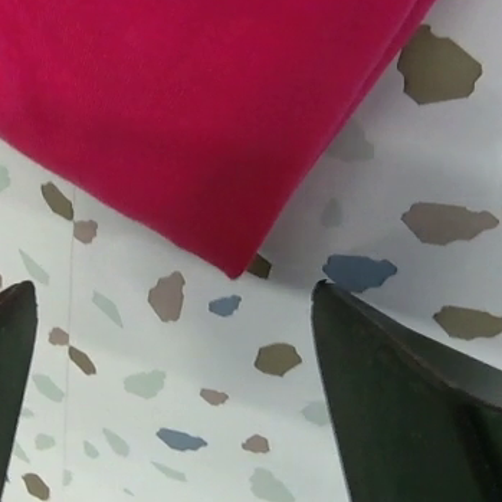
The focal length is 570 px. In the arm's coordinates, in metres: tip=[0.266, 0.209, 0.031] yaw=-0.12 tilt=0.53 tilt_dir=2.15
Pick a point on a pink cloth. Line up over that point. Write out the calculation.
Pink cloth: at (171, 36)
Going straight down, the gripper lands at: (201, 255)
Gap right in the picture: about -0.001 m
Gap up in the picture: about 0.065 m
Picture right, in the arm's axes = (cos(yaw), sin(yaw)) = (cos(-0.12), sin(-0.12)) = (0.993, -0.120)
Picture up, in the arm's axes = (-sin(yaw), cos(yaw)) = (0.120, 0.993)
Move = gap right * picture right + gap up * picture up = -0.001 * (0.993, -0.120) + 0.065 * (0.120, 0.993) = (0.007, 0.065) m
New position = tip + move = (0.266, 0.209) + (0.007, 0.065) = (0.273, 0.274) m
Length of the move = sqrt(0.007^2 + 0.065^2) = 0.065 m
Lined up before the move (within 0.02 m)? 0.065 >= 0.02, so no
